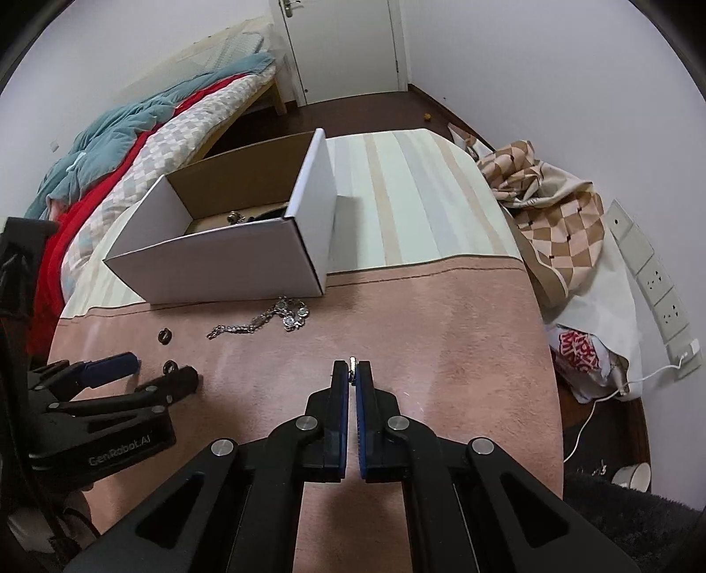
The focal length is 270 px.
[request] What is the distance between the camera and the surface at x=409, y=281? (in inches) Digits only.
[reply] 7.0
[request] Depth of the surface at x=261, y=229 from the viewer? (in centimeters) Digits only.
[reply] 13.0
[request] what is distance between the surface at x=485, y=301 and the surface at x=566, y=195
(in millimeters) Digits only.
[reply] 542
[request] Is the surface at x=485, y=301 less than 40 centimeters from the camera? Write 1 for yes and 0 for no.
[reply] 1
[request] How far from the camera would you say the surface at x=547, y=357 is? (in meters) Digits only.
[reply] 0.136
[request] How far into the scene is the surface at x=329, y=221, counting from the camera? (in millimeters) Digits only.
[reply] 203
